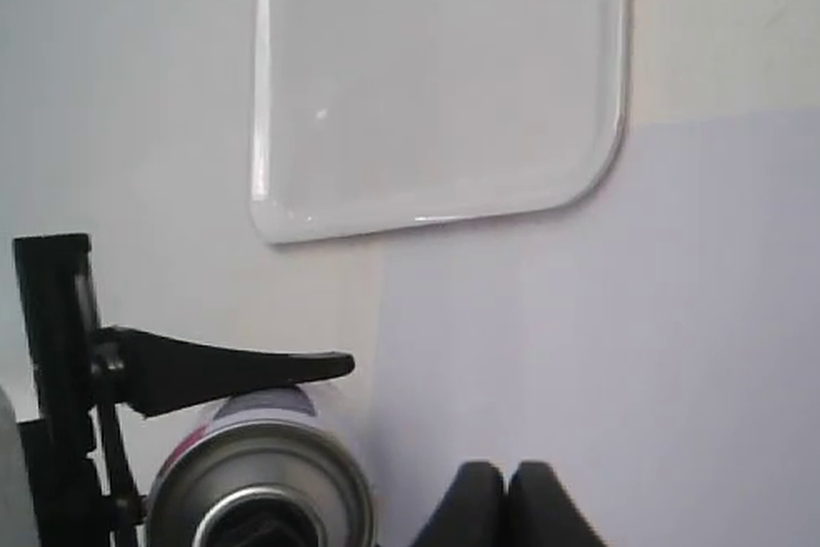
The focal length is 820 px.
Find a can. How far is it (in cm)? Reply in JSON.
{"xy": [259, 504], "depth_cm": 23.4}
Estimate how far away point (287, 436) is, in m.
0.242
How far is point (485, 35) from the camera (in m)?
0.336
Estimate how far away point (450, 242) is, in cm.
34.8
